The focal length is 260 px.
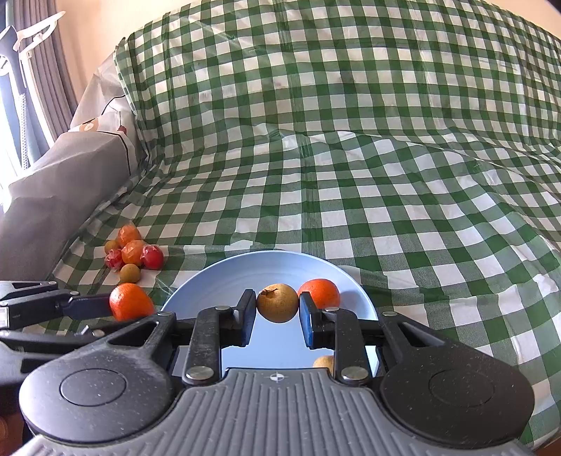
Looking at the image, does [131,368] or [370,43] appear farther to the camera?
[370,43]

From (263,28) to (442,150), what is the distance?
476 mm

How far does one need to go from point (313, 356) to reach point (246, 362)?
0.194 ft

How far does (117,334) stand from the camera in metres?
0.069

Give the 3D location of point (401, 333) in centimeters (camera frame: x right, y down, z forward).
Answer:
(4.0, 3.2, 7.4)

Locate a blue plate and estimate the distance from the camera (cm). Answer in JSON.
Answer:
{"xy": [280, 270], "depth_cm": 27.9}

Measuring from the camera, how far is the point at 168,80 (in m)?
0.547

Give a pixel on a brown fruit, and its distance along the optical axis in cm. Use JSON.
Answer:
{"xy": [277, 302], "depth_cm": 14.3}

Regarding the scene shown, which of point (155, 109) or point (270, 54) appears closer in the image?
point (270, 54)

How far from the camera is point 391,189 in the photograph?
387mm

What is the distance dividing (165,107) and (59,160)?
0.313 m

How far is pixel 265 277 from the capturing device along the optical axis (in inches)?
11.03

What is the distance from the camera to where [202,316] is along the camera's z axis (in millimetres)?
95

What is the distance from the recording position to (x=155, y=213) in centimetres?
43.5

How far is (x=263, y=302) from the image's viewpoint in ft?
0.474

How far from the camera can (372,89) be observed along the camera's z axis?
510 mm

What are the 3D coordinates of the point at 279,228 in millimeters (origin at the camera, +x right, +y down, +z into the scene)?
(3, -9, 362)

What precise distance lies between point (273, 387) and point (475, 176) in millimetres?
485

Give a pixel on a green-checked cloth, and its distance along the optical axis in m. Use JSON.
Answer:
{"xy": [351, 182], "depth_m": 0.418}

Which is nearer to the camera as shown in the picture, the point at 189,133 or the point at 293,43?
the point at 293,43
